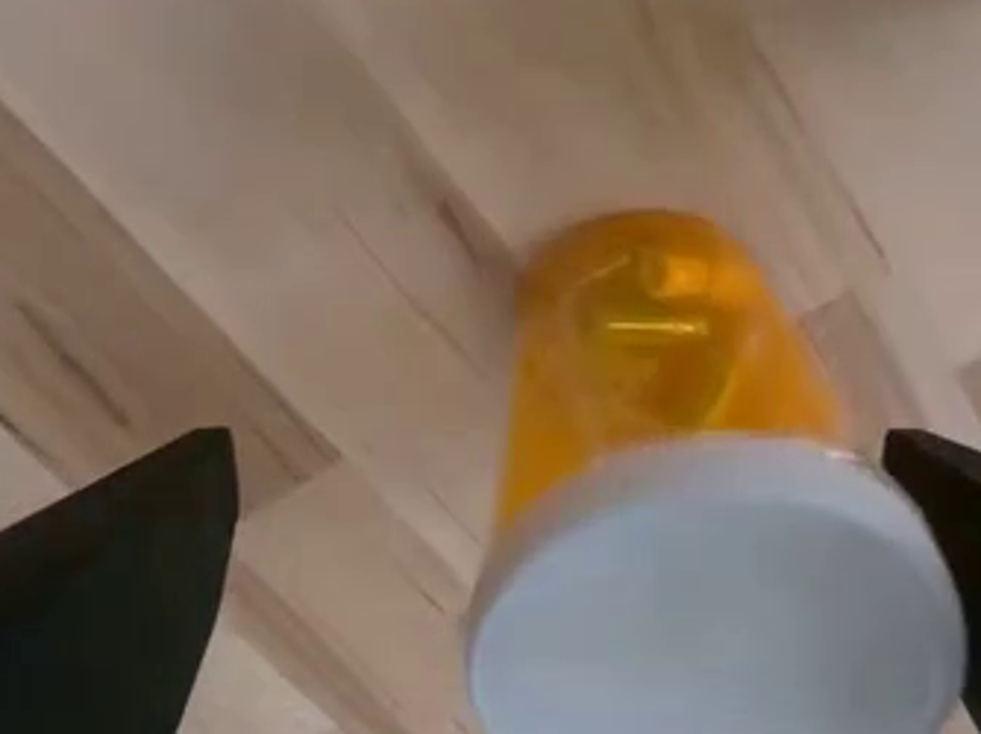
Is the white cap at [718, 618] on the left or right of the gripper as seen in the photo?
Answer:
right
